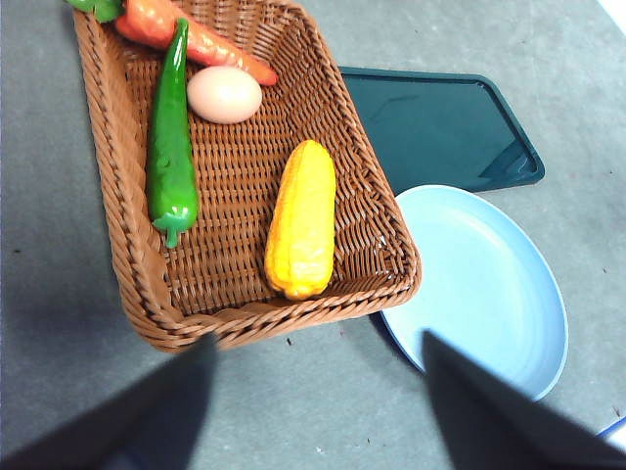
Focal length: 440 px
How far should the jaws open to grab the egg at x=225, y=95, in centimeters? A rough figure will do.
6
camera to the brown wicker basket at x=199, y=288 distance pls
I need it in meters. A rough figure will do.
0.31
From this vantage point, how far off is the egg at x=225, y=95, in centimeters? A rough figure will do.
35
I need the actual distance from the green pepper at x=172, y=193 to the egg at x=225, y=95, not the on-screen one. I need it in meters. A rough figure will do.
0.10
